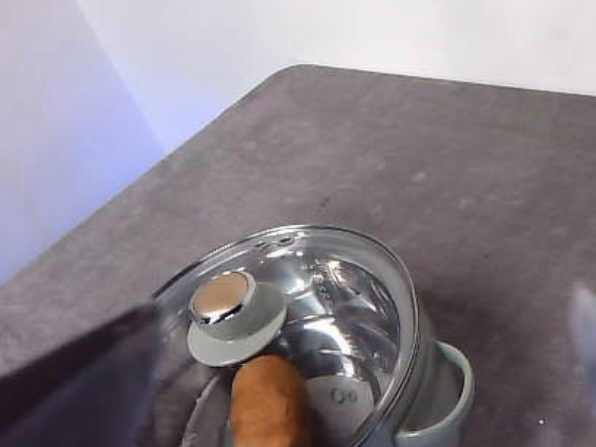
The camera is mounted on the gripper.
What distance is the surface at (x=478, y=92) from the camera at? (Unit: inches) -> 34.1 in
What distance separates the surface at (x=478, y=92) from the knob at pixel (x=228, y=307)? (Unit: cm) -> 55.3 cm
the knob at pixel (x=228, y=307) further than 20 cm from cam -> yes
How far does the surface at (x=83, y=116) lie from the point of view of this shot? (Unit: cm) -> 146.4 cm
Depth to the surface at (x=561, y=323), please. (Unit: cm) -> 55.2 cm
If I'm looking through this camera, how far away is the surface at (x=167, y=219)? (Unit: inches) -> 35.2 in
